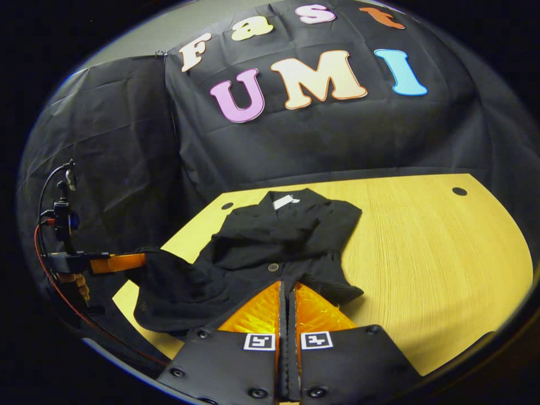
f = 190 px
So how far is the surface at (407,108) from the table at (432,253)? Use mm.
683 mm
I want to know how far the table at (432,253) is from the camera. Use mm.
227 mm
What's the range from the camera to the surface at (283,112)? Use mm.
757 mm
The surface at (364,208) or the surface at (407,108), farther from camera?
the surface at (407,108)
